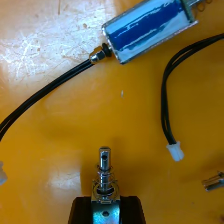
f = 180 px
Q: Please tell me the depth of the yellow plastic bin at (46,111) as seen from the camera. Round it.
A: 0.09m
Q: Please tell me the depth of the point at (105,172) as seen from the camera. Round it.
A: 0.09m
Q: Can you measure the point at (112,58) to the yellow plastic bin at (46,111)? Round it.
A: 0.04m
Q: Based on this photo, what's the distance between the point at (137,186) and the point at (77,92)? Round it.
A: 0.06m
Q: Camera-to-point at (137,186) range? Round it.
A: 0.11m
